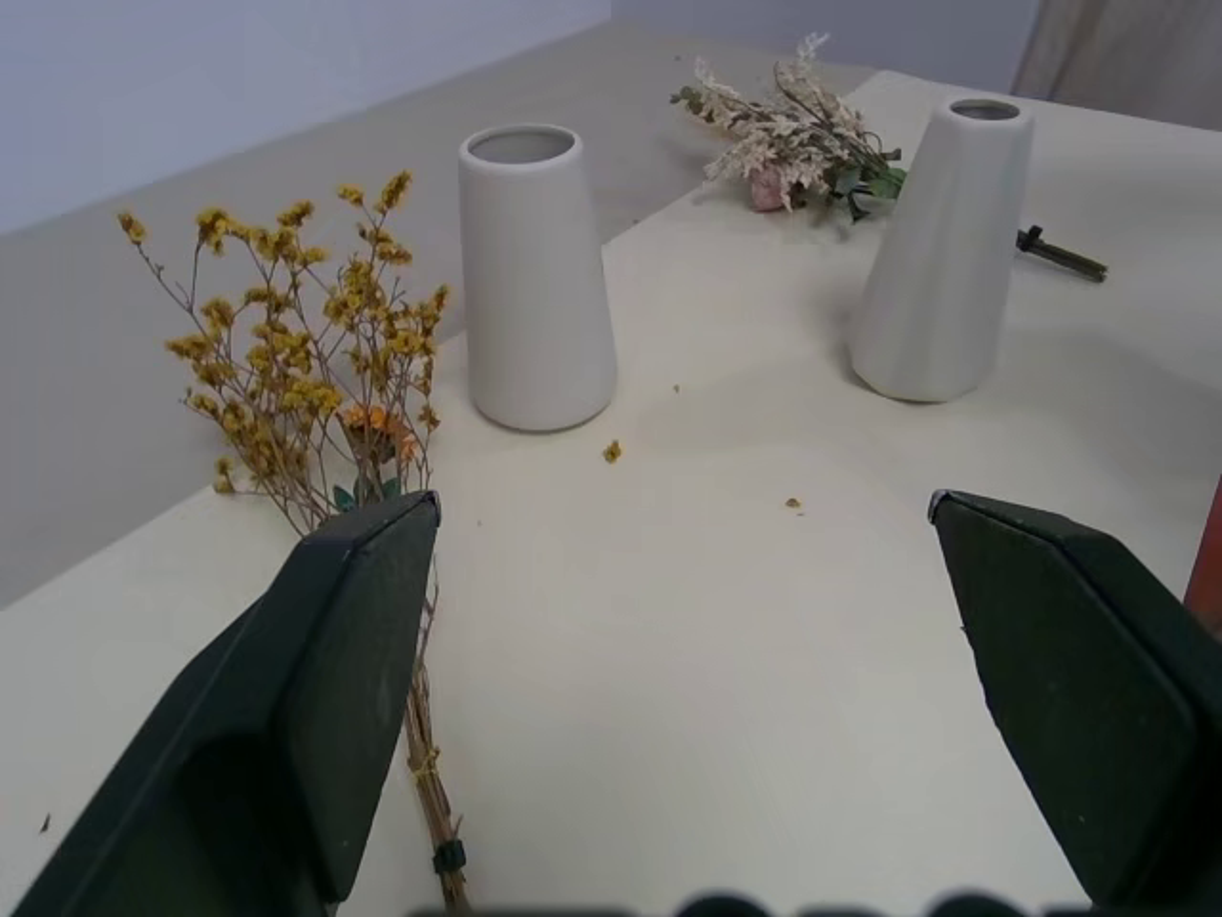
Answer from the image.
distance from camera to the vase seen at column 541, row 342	36.7 cm
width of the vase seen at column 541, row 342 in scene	6.8 cm
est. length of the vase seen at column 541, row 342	14.3 cm
